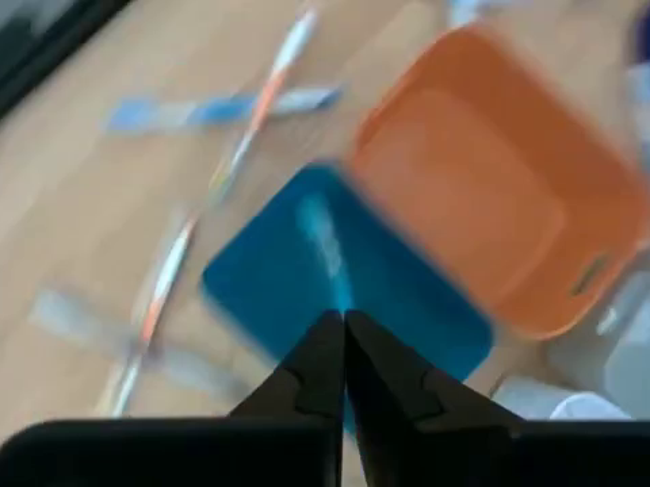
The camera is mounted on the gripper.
<question>Point (360, 167) vs point (419, 371): is the first one nearer the camera? (Y/N)</question>
<answer>N</answer>
<question>Point (29, 406) vs point (522, 42): is the first one nearer the camera? (Y/N)</question>
<answer>Y</answer>
<question>How far does the camera sit from point (87, 342)? I need it in cm. No need to be exact. Number only.</question>
<answer>33</answer>
<question>I need to know if point (377, 111) is closer than 13 centimetres to the camera. (Y/N)</question>
<answer>N</answer>
<question>Given 50 centimetres, is point (144, 406) nearer the camera than that? (Y/N)</question>
<answer>Y</answer>
